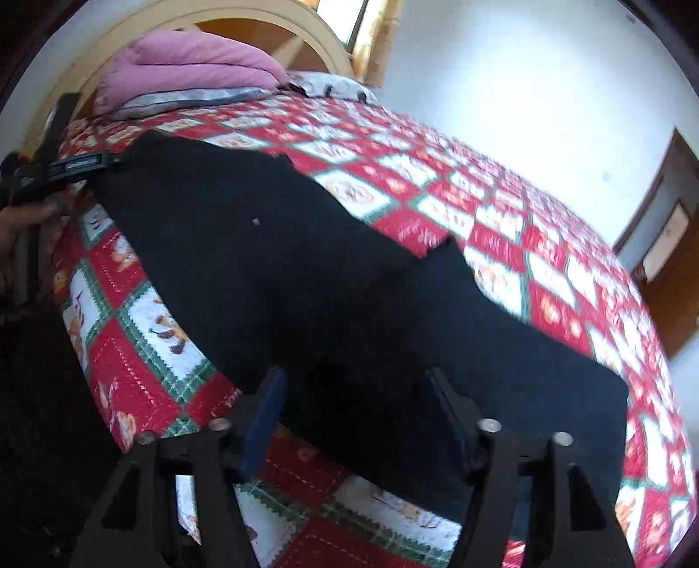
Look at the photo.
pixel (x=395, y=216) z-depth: 267 mm
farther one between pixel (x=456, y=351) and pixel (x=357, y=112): Pixel (x=357, y=112)
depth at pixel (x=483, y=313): 184 mm
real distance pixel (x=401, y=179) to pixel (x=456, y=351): 287 mm
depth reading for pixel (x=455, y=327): 168 mm
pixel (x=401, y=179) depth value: 355 mm
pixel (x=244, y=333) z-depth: 140 mm
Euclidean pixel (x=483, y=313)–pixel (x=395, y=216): 139 mm
